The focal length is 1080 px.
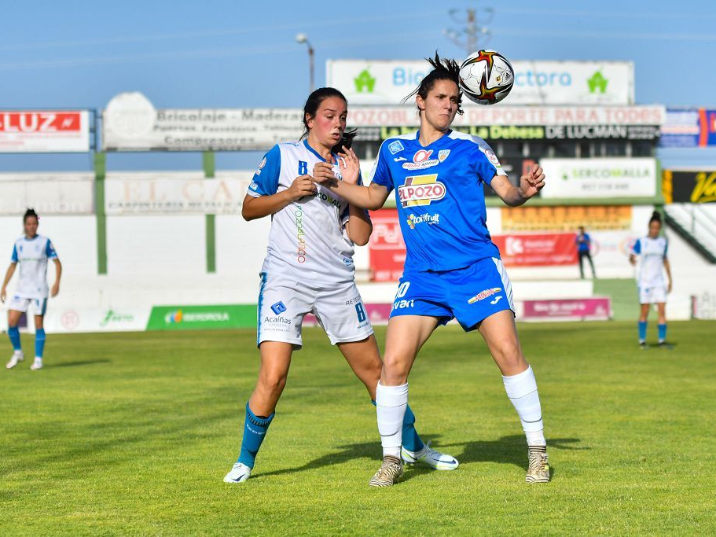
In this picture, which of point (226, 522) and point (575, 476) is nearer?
point (226, 522)

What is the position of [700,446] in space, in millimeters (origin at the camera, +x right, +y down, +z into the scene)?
(2400, 1250, 7576)

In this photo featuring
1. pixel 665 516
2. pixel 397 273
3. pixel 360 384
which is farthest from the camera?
pixel 397 273

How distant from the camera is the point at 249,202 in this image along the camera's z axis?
20.6 ft

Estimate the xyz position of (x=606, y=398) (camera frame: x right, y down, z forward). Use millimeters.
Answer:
(2549, 1331, 11107)

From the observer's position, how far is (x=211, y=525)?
16.7 feet

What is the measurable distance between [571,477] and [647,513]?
3.53ft

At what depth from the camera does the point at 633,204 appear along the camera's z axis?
47.6m

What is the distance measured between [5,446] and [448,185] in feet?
13.4

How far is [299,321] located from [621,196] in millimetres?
43140

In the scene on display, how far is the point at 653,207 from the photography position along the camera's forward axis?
47917 mm

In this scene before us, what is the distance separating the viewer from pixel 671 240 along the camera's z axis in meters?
49.3

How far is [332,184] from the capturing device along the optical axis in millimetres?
6231

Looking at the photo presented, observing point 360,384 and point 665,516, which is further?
point 360,384

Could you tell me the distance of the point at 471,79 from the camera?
702cm

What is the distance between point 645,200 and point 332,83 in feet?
48.4

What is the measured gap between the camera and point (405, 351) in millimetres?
6163

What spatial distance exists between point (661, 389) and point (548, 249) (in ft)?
111

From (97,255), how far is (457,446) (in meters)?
41.8

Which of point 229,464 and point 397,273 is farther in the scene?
point 397,273

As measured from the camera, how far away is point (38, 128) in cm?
4634

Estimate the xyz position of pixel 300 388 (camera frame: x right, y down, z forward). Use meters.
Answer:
(-0.67, 1.41, 12.67)

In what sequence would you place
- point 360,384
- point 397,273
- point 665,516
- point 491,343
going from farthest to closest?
point 397,273 → point 360,384 → point 491,343 → point 665,516
